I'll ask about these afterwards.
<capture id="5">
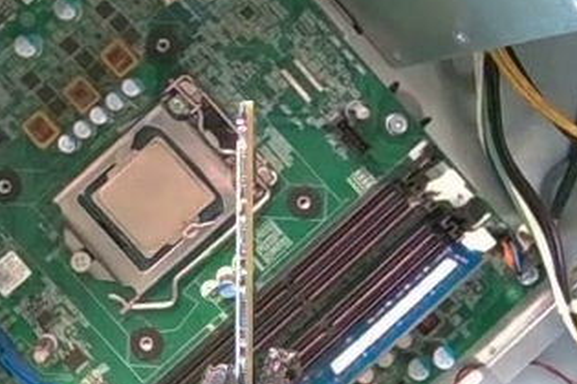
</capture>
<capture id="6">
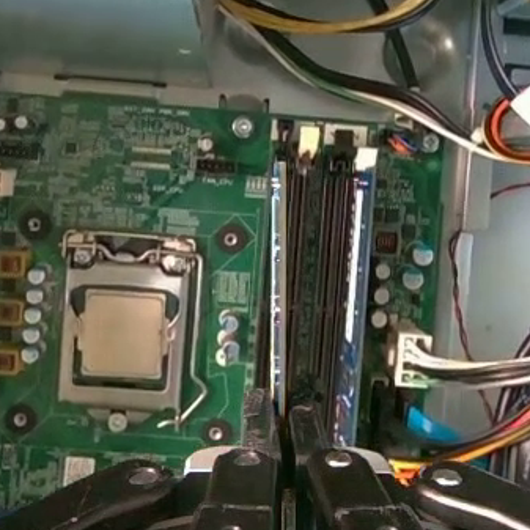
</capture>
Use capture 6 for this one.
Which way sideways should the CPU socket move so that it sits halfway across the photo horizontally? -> right
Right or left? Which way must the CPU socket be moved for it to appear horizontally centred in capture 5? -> right
